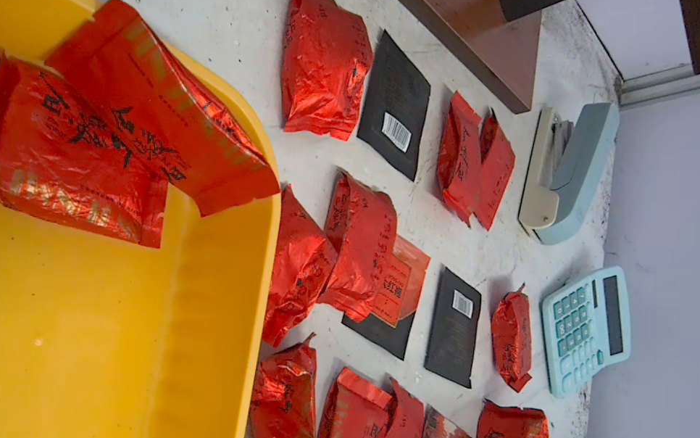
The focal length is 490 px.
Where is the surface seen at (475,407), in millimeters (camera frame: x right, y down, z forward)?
(116, 176, 522)

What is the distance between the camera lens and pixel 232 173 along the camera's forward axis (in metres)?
0.234

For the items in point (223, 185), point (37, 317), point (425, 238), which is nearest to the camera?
point (37, 317)

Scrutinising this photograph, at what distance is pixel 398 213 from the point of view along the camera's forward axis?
44.2 centimetres

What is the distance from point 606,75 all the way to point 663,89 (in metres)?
0.096

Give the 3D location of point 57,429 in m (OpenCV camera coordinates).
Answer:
(-0.138, 0.094, 0.198)

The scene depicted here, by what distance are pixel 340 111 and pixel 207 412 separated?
0.209 meters

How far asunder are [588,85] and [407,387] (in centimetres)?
53.7

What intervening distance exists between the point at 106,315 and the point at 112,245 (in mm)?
34

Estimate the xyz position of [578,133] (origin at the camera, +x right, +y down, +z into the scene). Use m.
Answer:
(0.230, -0.080, 0.637)

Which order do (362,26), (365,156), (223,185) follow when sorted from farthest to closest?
(365,156)
(362,26)
(223,185)

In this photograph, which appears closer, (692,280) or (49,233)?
(49,233)

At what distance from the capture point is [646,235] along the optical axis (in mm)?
844

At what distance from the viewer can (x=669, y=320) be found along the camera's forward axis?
0.789m

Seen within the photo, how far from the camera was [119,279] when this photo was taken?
0.232 metres

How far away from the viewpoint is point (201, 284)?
25.1cm

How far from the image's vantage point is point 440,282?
1.593 feet

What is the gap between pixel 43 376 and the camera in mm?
196

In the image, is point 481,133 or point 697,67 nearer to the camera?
point 697,67

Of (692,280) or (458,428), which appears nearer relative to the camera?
(458,428)

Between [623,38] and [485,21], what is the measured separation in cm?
38.2

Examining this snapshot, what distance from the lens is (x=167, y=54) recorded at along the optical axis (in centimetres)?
18.8

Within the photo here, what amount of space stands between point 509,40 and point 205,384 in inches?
18.70
